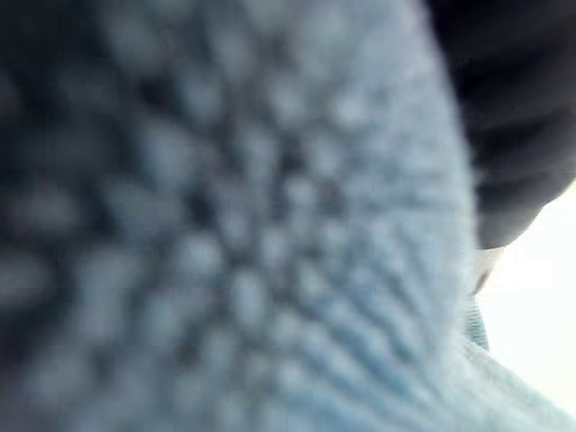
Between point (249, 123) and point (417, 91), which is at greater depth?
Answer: point (417, 91)
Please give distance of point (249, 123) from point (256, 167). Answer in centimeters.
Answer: approximately 1.0 cm
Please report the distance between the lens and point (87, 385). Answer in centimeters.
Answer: approximately 8.5 cm
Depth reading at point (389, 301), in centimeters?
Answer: approximately 6.5 cm
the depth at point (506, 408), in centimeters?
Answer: approximately 8.0 cm
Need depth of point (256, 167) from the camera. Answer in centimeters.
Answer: approximately 6.3 cm
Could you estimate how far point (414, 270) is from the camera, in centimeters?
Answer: approximately 7.5 cm
